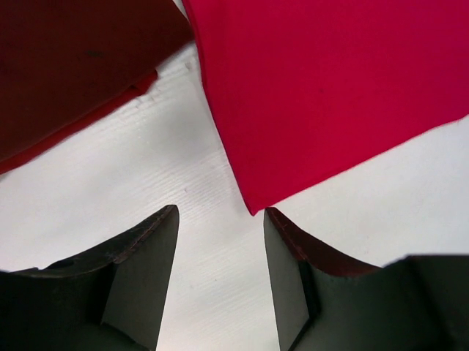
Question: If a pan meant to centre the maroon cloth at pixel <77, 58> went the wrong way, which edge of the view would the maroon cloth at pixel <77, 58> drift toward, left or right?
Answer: left

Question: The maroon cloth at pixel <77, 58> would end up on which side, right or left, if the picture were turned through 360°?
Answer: left

